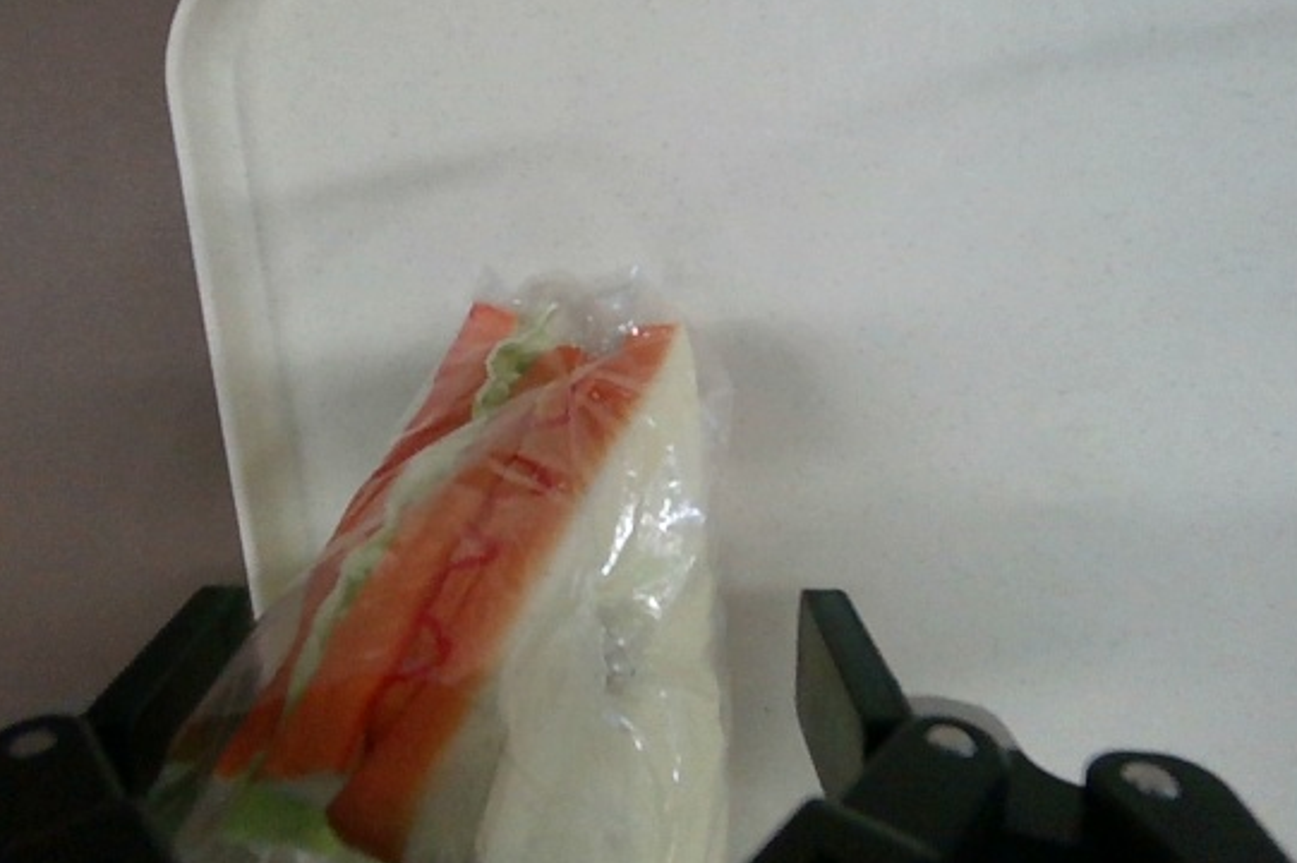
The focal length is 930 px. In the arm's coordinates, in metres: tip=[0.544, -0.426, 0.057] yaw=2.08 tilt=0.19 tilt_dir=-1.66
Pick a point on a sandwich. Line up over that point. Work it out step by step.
Sandwich: pixel (526, 605)
Going straight down, the gripper lands at: (531, 602)
Gap right in the picture: about 0.005 m
Gap up in the picture: about 0.009 m
Picture right, in the arm's axes = (cos(yaw), sin(yaw)) = (cos(2.08), sin(2.08)) = (-0.487, 0.873)
Picture up, in the arm's axes = (-sin(yaw), cos(yaw)) = (-0.873, -0.487)
Move = gap right * picture right + gap up * picture up = 0.005 * (-0.487, 0.873) + 0.009 * (-0.873, -0.487) = (-0.010, 0.000) m
Target = tip + move = (0.544, -0.426) + (-0.010, 0.000) = (0.534, -0.426) m
Length of the move = sqrt((-0.010)^2 + 0.000^2) = 0.010 m
Lined up to begin with (within 0.02 m)? 0.010 < 0.02, so yes
